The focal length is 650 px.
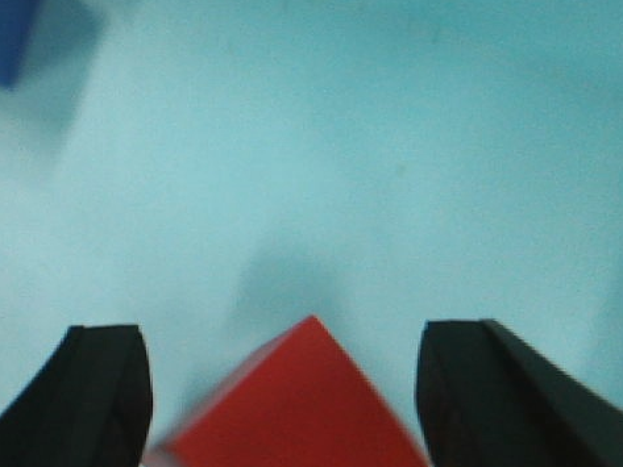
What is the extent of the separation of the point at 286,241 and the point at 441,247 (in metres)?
0.04

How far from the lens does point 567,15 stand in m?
0.17

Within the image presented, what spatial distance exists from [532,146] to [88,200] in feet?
0.42

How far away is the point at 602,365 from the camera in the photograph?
18.9cm

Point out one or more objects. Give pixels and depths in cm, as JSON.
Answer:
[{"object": "small red cube", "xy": [290, 437], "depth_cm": 13.0}]

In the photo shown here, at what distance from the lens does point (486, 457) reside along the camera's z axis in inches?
3.23

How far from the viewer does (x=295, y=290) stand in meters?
0.18

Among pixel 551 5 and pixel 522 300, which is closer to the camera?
pixel 551 5

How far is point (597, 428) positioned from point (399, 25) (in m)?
0.14

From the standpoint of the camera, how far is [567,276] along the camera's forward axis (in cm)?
19.2

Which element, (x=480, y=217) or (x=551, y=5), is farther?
(x=480, y=217)

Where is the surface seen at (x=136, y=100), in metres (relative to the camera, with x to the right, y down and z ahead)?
(-0.051, -0.039, 0.184)

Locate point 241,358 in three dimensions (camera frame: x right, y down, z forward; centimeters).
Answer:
(-1.9, 3.4, 18.1)

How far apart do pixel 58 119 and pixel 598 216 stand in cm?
15.8

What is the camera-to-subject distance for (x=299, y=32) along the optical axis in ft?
0.62

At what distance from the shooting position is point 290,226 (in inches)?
7.27

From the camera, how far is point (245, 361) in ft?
0.54
